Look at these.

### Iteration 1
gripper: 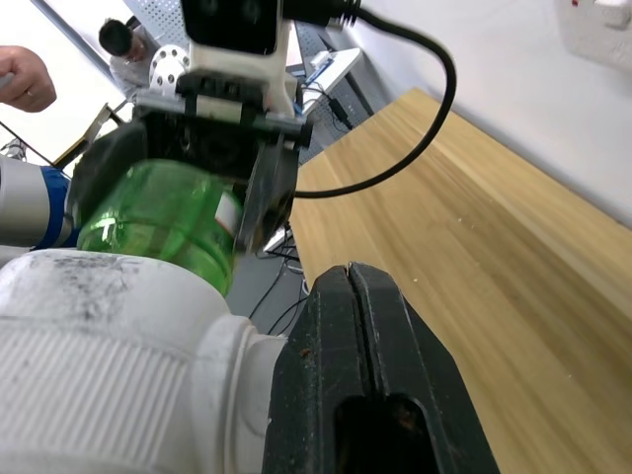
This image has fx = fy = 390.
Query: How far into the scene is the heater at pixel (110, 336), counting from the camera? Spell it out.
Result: three inches
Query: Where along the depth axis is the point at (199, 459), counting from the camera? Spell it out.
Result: three inches
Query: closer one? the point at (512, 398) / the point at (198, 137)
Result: the point at (198, 137)

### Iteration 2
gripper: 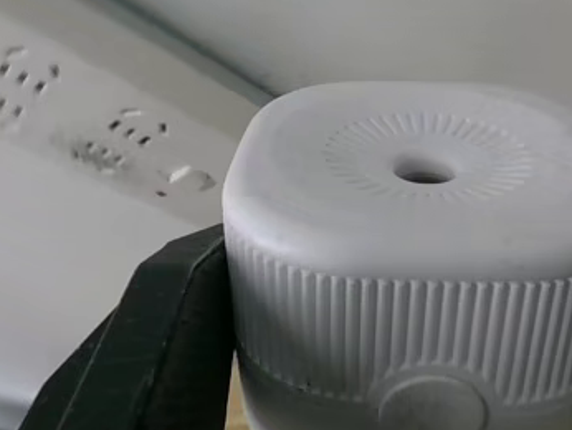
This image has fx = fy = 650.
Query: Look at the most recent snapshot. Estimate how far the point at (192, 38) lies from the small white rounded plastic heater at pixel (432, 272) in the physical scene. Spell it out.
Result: seven inches
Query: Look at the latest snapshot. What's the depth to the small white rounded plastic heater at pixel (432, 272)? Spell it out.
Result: three inches
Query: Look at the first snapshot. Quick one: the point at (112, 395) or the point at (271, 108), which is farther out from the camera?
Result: the point at (271, 108)
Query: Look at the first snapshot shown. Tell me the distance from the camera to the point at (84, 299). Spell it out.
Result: three inches
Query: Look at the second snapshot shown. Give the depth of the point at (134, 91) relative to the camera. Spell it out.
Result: nine inches
